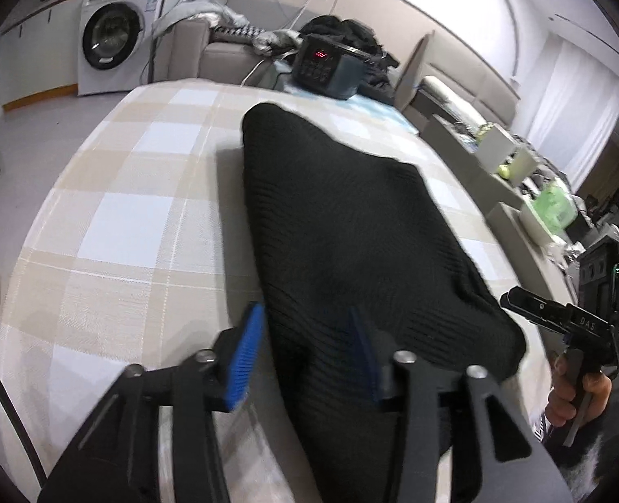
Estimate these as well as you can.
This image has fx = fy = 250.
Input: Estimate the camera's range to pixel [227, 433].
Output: Approximately 12.8 centimeters
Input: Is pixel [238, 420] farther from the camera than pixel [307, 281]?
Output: No
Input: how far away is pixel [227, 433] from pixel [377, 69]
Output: Approximately 152.4 centimeters
